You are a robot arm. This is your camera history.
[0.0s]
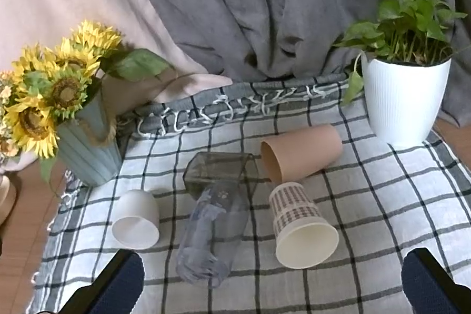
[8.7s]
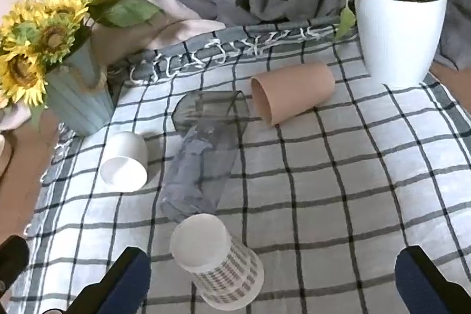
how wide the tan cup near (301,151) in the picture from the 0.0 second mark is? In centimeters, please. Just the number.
6.7
